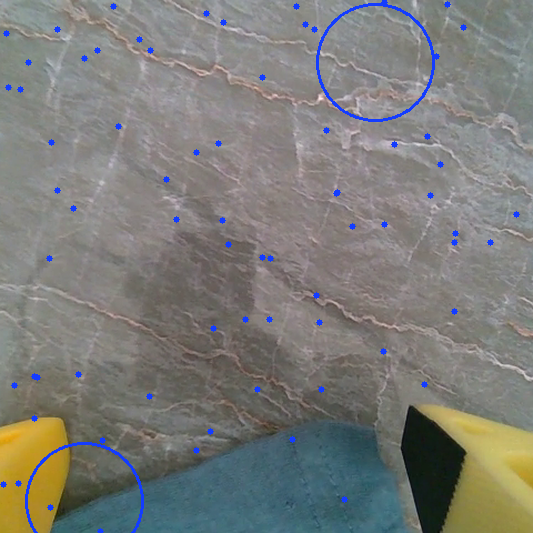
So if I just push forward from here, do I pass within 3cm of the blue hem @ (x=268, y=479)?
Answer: yes
